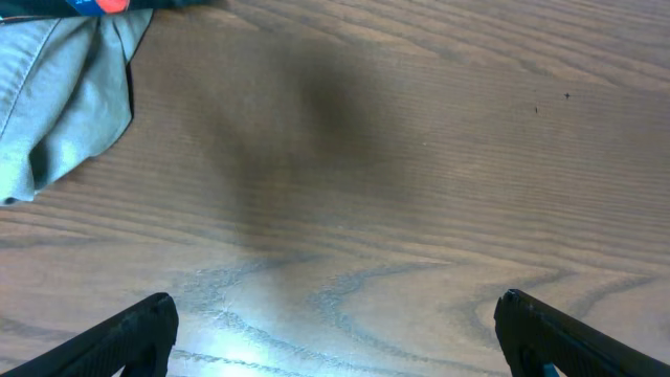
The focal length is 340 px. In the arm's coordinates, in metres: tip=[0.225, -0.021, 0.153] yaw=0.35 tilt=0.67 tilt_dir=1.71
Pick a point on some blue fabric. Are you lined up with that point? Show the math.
Blue fabric: pixel (66, 56)
Spot straight below the gripper: (300, 276)
Offset right in the image ≈ -0.154 m
Offset up in the image ≈ 0.138 m
Image right, in the arm's axes = (cos(yaw), sin(yaw)) = (cos(0.35), sin(0.35)) = (0.939, 0.343)
Image up, in the arm's axes = (-sin(yaw), cos(yaw)) = (-0.343, 0.939)
Move = offset right · image right + offset up · image up = -0.154 · (0.939, 0.343) + 0.138 · (-0.343, 0.939) = (-0.192, 0.077) m
New position = tip + move = (0.225, -0.021) + (-0.192, 0.077) = (0.033, 0.056) m
Length of the move = √((-0.192)² + 0.077²) = 0.207 m
Lined up (within 0.02 m)? 0.207 ≥ 0.02, so no
